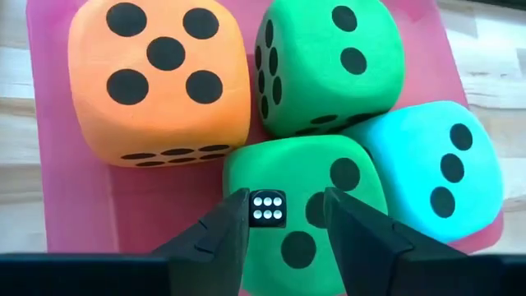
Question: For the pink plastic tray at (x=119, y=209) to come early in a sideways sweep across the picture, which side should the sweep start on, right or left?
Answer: Left

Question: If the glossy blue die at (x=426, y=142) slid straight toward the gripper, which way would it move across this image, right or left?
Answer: Left

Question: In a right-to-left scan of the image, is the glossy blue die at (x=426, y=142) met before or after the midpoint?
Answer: Before

